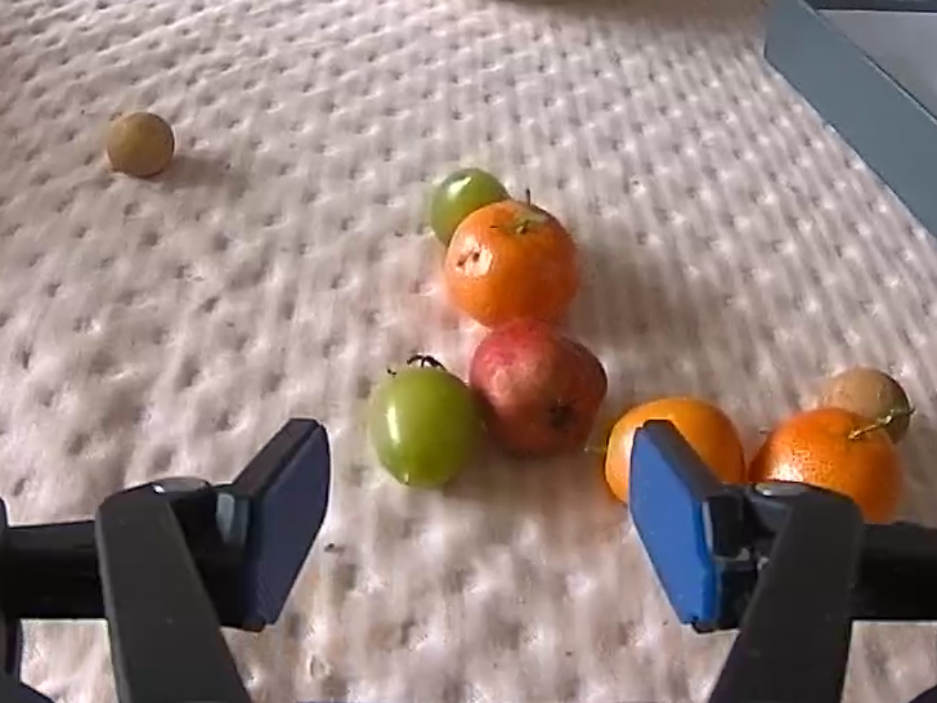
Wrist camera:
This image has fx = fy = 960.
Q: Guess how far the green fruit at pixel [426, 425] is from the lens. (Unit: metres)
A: Roughly 0.225 metres.
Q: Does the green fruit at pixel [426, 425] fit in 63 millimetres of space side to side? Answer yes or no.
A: yes
